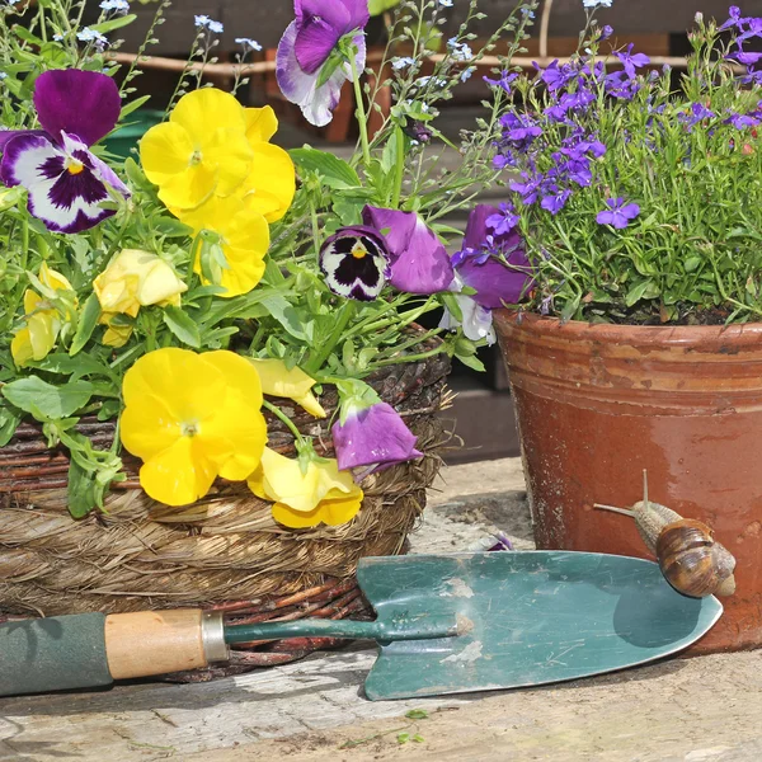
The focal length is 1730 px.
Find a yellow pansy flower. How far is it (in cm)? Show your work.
Location: (192, 421)
Edges: (179, 504), (201, 354)
Span in the image = sqrt((201 - 179)**2 + (504 - 354)**2) = 152 px
Actual span ~ 6.5 cm
Depth = focal length * actual span / span in the image = 1730 * 6.5 / 152 = 74.0 cm
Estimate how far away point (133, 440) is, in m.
0.741
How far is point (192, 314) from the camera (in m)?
0.766
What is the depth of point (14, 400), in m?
0.740
